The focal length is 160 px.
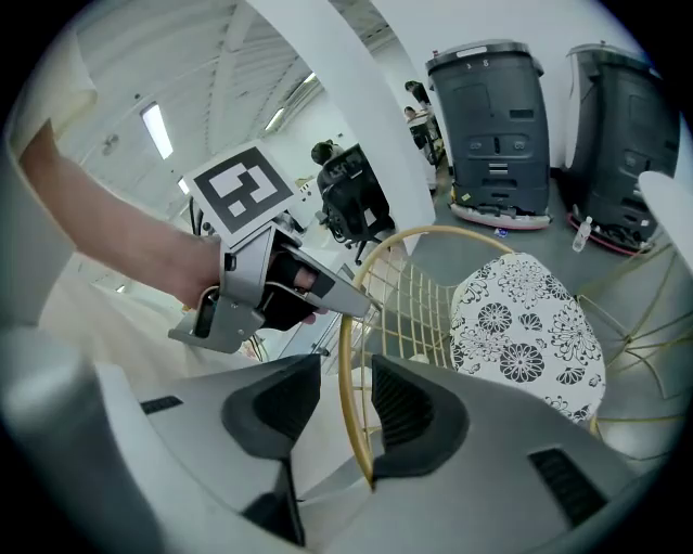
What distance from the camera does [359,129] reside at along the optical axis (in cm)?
75.6

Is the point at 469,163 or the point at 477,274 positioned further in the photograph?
the point at 469,163

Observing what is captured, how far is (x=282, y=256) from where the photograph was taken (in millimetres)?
135

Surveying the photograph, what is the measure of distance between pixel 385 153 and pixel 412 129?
1.415 m

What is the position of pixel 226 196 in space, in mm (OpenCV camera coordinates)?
(-93, -62, 102)

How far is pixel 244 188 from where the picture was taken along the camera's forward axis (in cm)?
10.7

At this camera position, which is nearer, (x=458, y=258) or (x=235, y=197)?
(x=235, y=197)

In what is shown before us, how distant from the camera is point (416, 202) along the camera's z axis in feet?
3.200

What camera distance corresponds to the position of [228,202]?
0.338 feet

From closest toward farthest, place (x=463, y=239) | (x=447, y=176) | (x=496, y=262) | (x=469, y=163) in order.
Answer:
(x=496, y=262) < (x=469, y=163) < (x=463, y=239) < (x=447, y=176)

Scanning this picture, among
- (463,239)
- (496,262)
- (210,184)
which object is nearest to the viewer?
(210,184)

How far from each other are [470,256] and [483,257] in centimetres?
8.0

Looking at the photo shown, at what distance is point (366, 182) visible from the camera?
3.574ft

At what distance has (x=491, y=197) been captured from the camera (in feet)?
2.456

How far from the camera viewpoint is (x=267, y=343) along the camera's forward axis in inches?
25.66

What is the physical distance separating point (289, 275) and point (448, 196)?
167.4cm

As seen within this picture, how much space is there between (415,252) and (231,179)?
1.187 meters

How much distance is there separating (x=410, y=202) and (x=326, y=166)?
60.8 centimetres

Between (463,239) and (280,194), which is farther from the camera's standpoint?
(463,239)

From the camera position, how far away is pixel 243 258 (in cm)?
11.0

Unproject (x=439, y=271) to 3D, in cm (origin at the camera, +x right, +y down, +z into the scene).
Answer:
(57.7, -3.3, 93.6)

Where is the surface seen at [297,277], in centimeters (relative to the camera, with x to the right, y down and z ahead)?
(-4.2, 0.0, 13.9)

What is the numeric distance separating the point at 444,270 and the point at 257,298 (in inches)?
41.34
